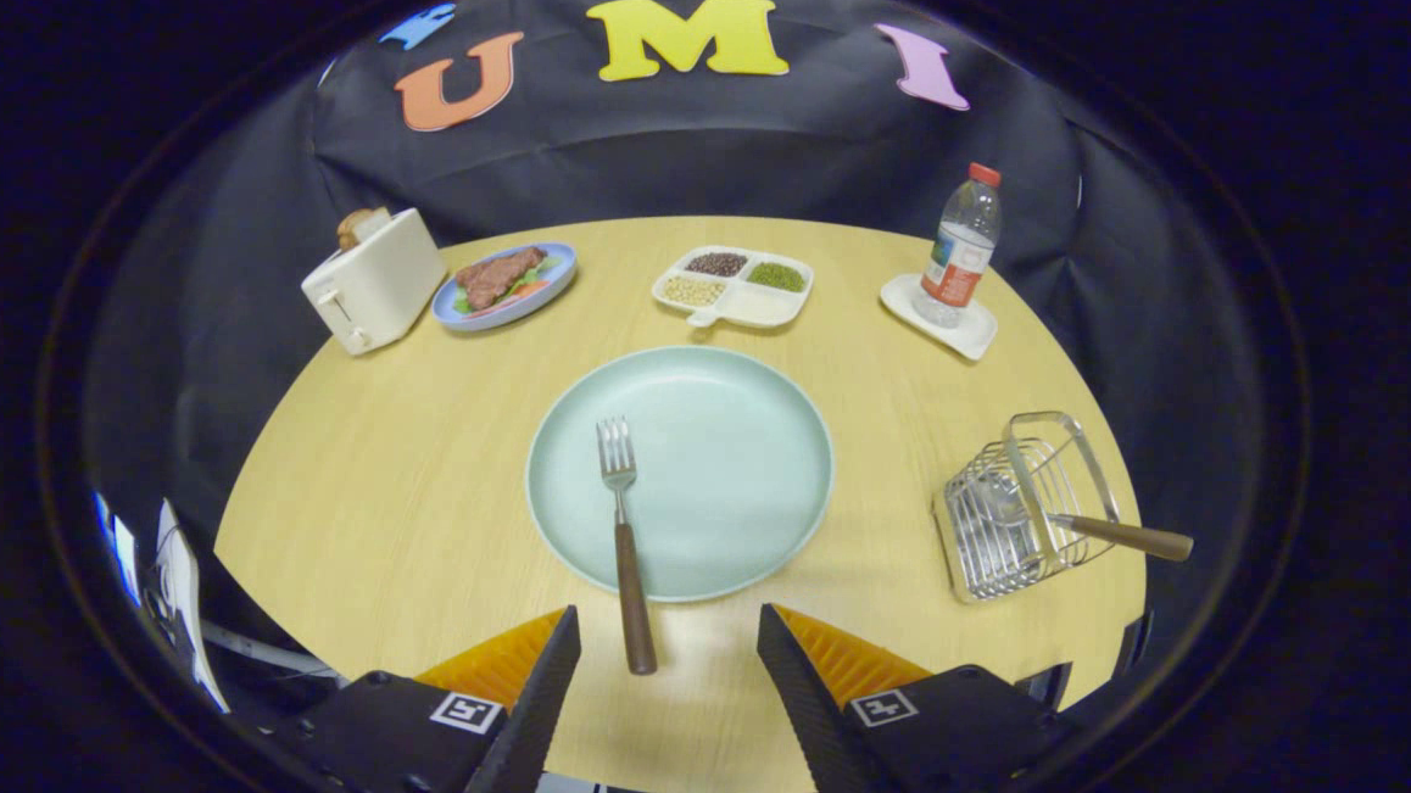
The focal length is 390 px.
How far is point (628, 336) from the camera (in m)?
0.370
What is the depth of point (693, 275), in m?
0.405
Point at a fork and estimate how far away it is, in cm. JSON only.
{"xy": [623, 542], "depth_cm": 20.2}
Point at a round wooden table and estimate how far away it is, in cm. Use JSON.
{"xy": [374, 518], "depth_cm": 25.2}
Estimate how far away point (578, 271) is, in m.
0.474
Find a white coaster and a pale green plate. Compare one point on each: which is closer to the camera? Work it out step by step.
White coaster: at (941, 320), depth ≈ 34.1 cm
Pale green plate: at (740, 480), depth ≈ 25.5 cm
Depths: 25.5 < 34.1
Closer: pale green plate
